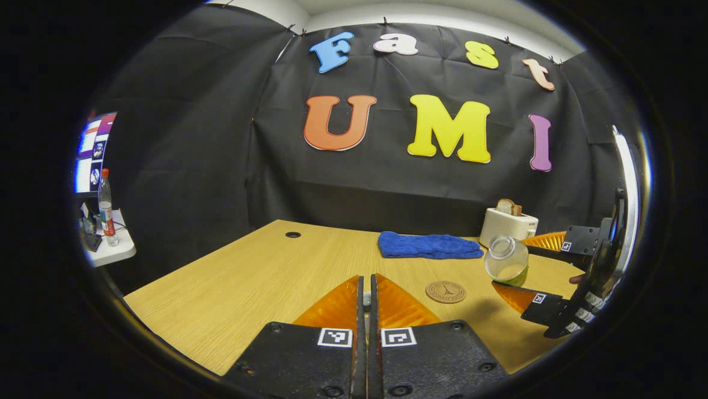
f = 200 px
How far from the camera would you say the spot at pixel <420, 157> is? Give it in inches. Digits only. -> 26.4
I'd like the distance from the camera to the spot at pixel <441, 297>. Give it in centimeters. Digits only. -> 30.0
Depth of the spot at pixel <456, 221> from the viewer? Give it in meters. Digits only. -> 0.651
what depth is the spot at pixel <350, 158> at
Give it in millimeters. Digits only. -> 730
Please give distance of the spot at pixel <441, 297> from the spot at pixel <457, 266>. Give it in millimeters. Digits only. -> 170
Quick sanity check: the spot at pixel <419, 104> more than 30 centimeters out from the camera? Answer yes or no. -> yes
